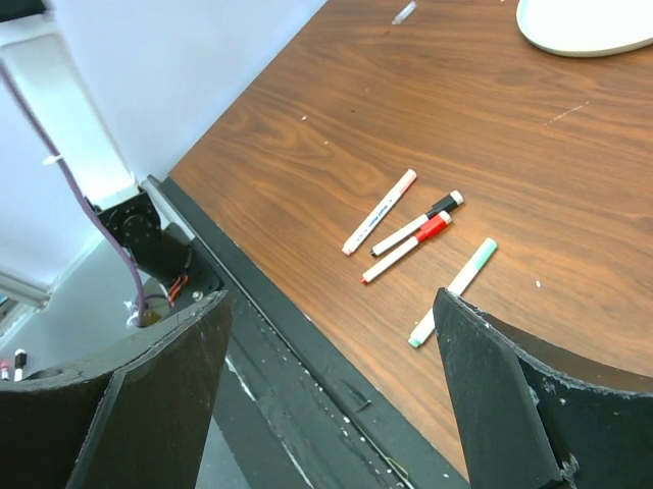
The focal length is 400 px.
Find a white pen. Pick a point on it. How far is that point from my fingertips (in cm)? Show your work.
Where the fingertips would meet: at (330, 299), depth ≈ 14.9 cm
White pen: at (393, 196), depth ≈ 45.8 cm
Forward = object depth - fingertip depth = 45.8 - 14.9 = 30.9 cm
Right of the fingertips ≈ 6.8 cm
Down from the fingertips ≈ -8.0 cm
Straight-line distance = √(forward² + right² + down²) = √(30.9² + 6.8² + (-8.0)²) = 32.6 cm
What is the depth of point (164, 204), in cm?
71.4
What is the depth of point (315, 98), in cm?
64.6
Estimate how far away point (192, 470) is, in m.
0.11
